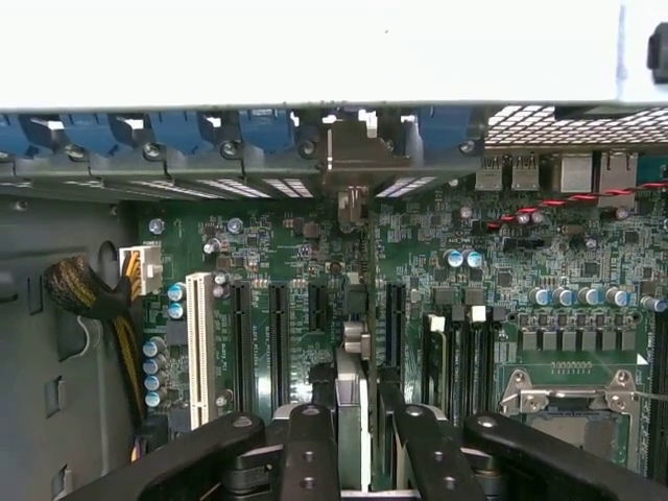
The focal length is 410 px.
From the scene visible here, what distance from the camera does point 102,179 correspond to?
115 millimetres

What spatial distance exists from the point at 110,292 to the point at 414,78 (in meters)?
0.152

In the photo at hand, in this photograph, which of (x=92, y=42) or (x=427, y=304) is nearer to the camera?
(x=92, y=42)

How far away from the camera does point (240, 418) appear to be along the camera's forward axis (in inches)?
4.04

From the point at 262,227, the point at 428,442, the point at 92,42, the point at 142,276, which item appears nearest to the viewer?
the point at 92,42

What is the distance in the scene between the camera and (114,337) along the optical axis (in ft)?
0.668

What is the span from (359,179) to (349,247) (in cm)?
9.8

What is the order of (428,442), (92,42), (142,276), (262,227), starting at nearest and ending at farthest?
(92,42) < (428,442) < (142,276) < (262,227)

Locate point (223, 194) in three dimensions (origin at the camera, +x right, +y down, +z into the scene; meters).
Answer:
(-0.048, -0.027, 0.180)

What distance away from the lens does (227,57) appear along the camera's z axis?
0.064m

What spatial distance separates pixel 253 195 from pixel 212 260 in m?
0.049

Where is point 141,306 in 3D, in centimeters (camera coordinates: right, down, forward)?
(-10.2, 2.7, 21.8)

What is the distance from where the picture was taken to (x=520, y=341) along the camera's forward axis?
0.219 m

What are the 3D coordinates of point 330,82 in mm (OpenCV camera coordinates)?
(0, -27, 64)

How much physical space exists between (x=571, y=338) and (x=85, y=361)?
23.7cm

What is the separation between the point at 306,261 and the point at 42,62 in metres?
0.160

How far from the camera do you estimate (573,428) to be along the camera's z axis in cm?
22.0

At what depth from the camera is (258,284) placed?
0.218 metres

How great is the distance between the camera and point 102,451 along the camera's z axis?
19.7 centimetres

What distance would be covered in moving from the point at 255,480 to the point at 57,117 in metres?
0.101

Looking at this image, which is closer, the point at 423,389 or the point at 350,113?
the point at 350,113

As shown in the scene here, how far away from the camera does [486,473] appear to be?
9.4 cm

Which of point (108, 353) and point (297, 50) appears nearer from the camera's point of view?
point (297, 50)
